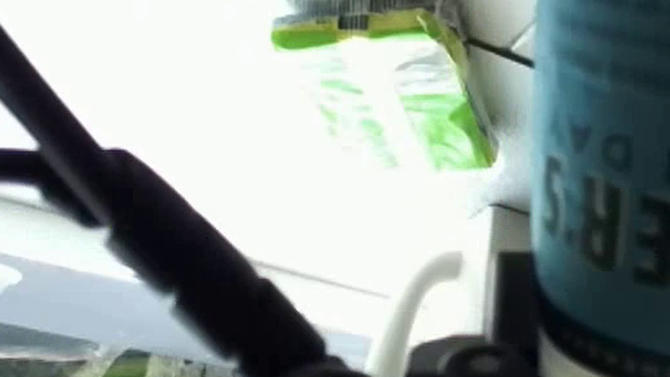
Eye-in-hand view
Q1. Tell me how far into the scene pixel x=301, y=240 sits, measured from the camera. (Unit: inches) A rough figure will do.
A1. That's 26 inches.

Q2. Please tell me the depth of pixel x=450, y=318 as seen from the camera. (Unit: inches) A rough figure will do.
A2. 21 inches.

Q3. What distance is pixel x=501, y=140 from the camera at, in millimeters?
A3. 492 millimeters, roughly.

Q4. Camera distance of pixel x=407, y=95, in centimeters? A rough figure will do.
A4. About 43 centimeters.

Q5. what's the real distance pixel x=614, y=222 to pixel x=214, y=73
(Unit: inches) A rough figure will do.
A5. Estimated: 15 inches.

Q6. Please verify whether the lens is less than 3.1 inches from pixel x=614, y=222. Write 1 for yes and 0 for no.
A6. 0

